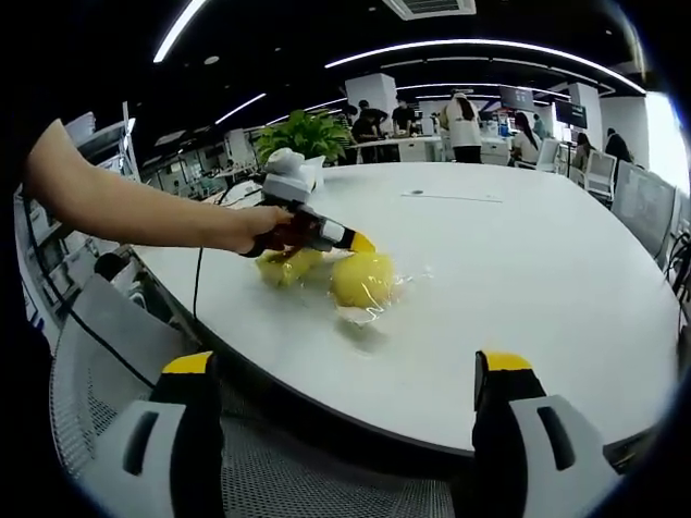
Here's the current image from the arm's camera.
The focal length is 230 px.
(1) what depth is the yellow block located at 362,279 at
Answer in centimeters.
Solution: 26.6 cm
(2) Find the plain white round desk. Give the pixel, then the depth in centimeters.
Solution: 519,281, 24.8 cm
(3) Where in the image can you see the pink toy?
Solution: not in frame
